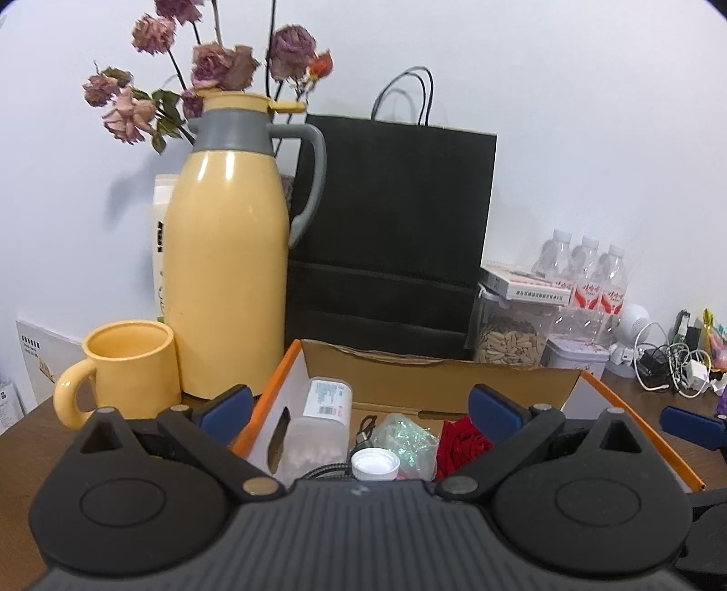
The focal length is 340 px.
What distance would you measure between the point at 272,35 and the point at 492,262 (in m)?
0.452

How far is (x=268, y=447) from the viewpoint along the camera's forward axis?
0.679 feet

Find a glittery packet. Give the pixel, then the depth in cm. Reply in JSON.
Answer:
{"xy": [406, 438], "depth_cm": 21.7}

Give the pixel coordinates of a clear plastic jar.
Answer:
(320, 423)

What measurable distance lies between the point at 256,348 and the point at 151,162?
1.545ft

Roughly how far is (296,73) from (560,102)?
0.444 meters

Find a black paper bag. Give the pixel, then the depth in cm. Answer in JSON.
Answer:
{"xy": [390, 237], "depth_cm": 42.1}

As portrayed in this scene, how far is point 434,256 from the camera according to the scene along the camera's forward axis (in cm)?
41.8

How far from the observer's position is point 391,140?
0.394m

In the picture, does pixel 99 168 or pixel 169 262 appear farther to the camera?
pixel 99 168

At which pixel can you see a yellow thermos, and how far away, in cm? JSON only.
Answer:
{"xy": [226, 254], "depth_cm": 29.1}

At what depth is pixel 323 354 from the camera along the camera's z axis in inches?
13.05

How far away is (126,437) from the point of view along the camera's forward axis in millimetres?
67

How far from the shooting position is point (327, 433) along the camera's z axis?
215 millimetres

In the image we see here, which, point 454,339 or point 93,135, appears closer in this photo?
point 454,339

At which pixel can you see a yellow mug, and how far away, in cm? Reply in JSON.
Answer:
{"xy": [129, 368], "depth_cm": 23.2}

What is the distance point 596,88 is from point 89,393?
0.852 m

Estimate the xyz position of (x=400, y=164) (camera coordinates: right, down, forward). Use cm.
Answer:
(4.9, -17.4, 39.9)

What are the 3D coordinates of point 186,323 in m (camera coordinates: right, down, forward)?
(-0.169, 0.019, 0.297)

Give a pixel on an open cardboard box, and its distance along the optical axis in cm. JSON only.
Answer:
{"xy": [435, 377], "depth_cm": 33.5}

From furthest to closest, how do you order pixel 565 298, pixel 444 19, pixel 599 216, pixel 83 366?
pixel 599 216 → pixel 444 19 → pixel 565 298 → pixel 83 366

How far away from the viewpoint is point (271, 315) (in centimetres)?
33.9

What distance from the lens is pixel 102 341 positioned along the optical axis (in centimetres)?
26.2
